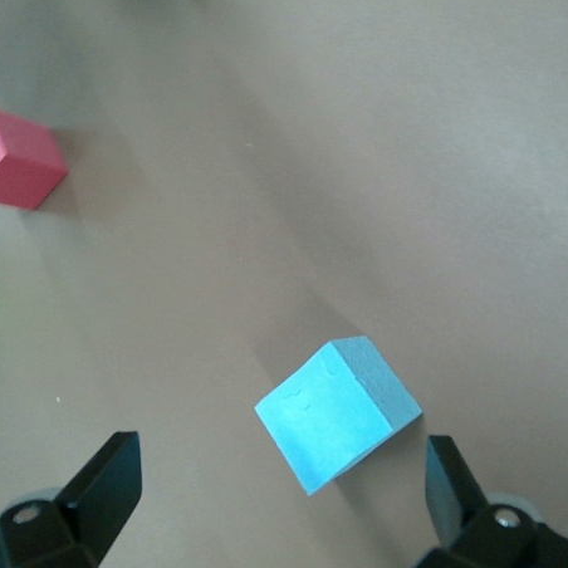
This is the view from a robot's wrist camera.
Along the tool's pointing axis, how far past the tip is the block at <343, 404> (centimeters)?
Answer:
8.8
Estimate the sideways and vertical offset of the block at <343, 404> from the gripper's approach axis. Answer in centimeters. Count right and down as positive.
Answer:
2.4, 2.2
